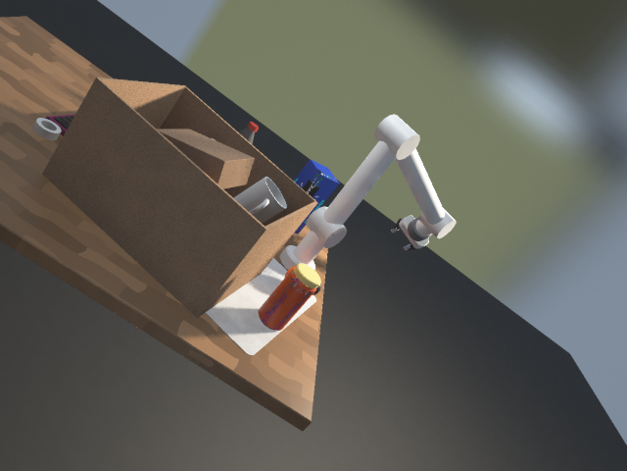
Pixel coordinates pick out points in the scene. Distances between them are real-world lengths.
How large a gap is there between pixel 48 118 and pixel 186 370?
1.321 metres

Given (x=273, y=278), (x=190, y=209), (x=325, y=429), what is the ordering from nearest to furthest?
1. (x=190, y=209)
2. (x=273, y=278)
3. (x=325, y=429)

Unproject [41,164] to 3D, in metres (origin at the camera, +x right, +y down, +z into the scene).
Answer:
(-0.521, -0.136, 1.058)

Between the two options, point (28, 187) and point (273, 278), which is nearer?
point (28, 187)

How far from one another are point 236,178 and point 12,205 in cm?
37.7

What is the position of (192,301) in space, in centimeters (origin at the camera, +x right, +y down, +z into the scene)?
(-21.8, 11.9, 99.3)

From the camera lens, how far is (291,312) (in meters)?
1.103

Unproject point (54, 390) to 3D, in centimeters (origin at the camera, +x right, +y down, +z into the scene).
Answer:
(-83.5, 49.7, 178.1)

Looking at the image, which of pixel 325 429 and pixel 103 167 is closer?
pixel 103 167

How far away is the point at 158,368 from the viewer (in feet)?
7.033

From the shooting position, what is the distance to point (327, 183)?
1.516 meters

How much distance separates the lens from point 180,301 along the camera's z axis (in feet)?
3.283

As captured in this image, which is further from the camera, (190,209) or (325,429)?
(325,429)

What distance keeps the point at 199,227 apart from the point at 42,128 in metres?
0.440

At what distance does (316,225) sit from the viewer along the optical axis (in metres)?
1.341

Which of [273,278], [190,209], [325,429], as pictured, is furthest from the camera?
[325,429]

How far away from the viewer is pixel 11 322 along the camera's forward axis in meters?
1.875

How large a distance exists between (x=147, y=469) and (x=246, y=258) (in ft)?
3.784

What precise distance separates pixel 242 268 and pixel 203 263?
75 mm

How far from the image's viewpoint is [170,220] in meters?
0.972

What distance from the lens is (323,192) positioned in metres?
1.533

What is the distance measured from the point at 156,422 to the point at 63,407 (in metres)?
0.325

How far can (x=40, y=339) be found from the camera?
6.231 ft
